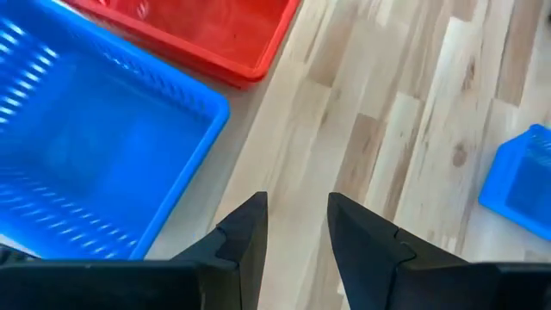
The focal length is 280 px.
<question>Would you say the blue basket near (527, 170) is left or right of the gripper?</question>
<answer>right</answer>
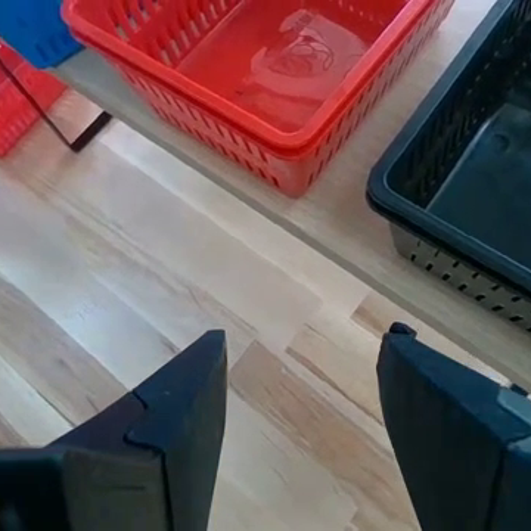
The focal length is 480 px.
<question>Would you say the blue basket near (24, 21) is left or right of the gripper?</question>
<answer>left</answer>
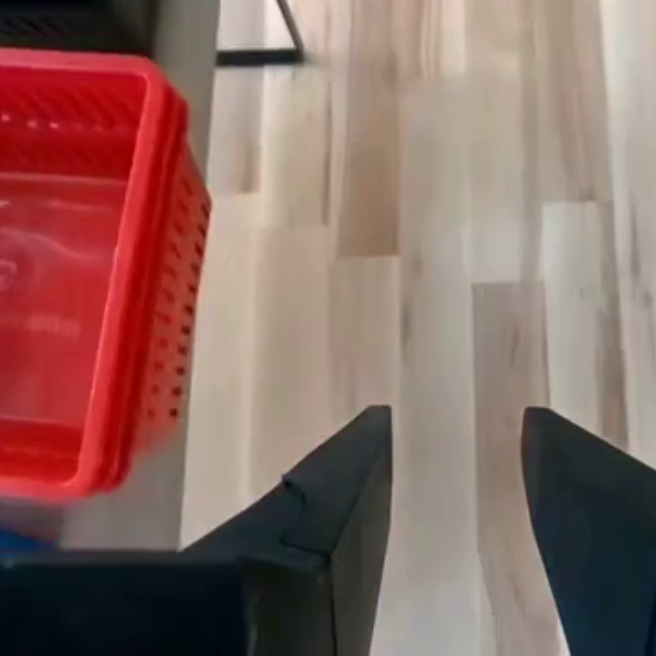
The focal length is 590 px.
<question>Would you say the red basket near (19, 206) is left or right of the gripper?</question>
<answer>left</answer>
